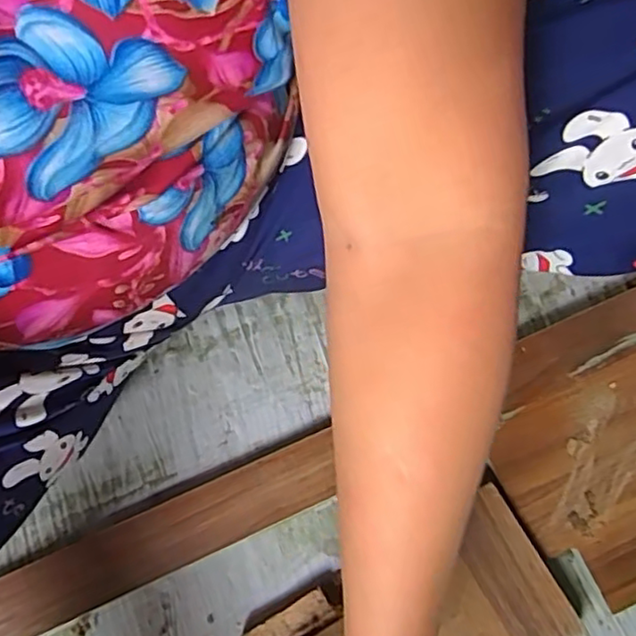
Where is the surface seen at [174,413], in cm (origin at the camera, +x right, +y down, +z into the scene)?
(-11.7, 7.9, 52.2)

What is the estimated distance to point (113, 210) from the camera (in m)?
0.284

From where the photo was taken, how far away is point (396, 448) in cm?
23.7

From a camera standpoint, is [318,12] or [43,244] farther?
[43,244]

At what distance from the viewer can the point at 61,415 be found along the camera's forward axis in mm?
373

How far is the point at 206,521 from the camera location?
0.485 meters

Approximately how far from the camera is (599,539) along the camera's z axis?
461 mm

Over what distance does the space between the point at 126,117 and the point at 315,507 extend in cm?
35.1

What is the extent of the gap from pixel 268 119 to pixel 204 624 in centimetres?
36.2

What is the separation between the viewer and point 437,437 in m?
0.232

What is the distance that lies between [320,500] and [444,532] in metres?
0.256

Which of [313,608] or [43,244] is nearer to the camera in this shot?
[43,244]

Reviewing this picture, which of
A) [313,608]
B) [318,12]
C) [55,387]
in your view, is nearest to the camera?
[318,12]

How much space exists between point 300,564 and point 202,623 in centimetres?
8.3

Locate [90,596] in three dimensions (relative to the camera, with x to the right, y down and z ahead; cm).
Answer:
(-17.2, 21.1, 47.7)

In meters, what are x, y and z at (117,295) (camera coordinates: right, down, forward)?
(-0.095, -0.010, 0.307)

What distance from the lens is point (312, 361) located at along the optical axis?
0.535m

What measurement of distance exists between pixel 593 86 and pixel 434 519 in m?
0.186

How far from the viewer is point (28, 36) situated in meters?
0.192

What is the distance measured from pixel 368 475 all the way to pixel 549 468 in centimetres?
29.0

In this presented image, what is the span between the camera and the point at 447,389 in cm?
22.9

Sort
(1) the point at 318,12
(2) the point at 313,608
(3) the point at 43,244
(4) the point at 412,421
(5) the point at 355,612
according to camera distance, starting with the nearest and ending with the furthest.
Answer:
(1) the point at 318,12, (4) the point at 412,421, (5) the point at 355,612, (3) the point at 43,244, (2) the point at 313,608

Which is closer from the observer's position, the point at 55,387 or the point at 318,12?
the point at 318,12
